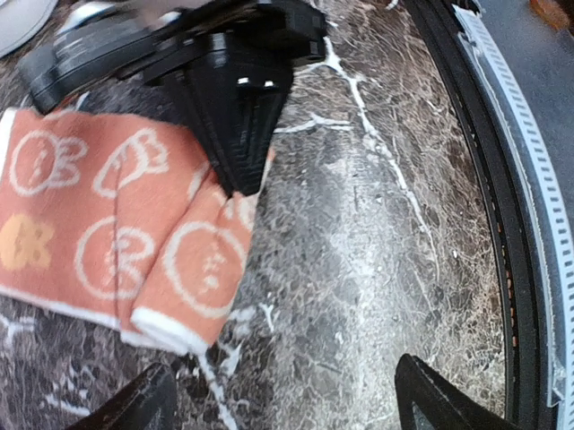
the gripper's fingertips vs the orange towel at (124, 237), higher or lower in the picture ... lower
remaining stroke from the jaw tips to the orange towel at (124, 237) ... 7.1 centimeters
